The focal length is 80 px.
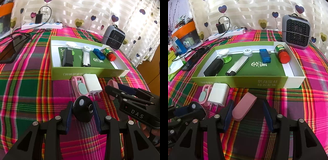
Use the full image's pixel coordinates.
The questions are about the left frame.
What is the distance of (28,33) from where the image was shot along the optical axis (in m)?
0.200

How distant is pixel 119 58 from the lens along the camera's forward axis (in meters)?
0.253

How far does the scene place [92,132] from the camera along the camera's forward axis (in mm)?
105

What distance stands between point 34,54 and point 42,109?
0.151 meters

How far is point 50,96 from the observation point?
0.124 meters

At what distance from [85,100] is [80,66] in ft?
0.348

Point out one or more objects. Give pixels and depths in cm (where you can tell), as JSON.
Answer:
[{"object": "phone", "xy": [10, 51]}, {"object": "black round gadget", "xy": [83, 110], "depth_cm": 10.4}]

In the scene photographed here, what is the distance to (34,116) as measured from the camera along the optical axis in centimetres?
9.3

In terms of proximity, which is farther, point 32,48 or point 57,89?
point 32,48

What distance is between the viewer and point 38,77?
5.42 inches

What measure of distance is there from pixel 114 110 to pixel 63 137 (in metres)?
0.120

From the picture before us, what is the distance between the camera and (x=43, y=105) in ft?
0.360

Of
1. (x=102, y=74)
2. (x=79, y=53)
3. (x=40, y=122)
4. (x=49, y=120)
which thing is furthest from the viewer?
(x=79, y=53)

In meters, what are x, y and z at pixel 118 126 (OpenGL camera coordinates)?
(0.040, -0.047, -0.060)

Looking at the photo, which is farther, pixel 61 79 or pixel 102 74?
pixel 102 74

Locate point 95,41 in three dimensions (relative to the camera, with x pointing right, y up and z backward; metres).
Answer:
(0.086, 0.217, -0.378)

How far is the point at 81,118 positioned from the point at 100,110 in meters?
0.032

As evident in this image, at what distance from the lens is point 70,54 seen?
0.169m
